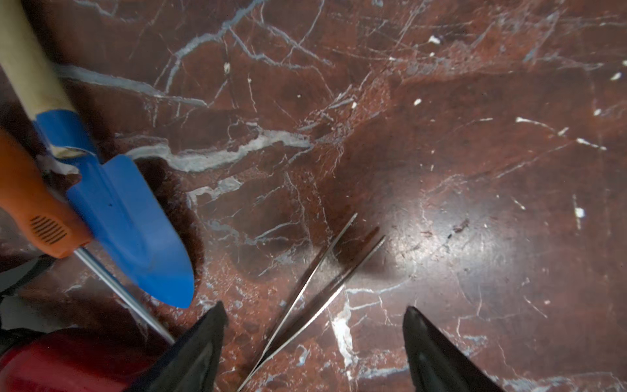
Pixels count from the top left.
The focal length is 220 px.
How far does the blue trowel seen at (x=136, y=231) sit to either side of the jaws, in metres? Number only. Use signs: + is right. -0.104
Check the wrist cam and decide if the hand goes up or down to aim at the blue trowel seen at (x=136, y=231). up
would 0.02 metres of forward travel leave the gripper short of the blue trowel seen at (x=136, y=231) Yep
